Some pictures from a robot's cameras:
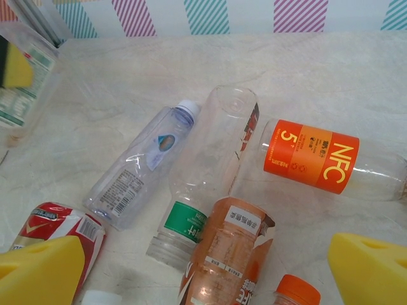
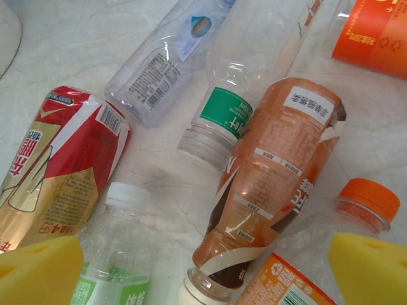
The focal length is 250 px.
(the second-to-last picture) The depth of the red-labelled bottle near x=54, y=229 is 23 cm.
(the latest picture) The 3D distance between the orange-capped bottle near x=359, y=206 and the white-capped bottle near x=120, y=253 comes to 16 cm.
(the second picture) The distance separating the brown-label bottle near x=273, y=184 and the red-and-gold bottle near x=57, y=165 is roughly 15 cm.
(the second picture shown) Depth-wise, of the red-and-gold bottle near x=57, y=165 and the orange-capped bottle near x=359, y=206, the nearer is the orange-capped bottle.
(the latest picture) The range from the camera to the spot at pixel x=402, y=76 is 18 cm.
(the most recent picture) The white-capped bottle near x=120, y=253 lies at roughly 18 cm from the camera.
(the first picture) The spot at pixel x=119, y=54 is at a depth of 54 cm.
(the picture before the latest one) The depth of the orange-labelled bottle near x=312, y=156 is 23 cm.
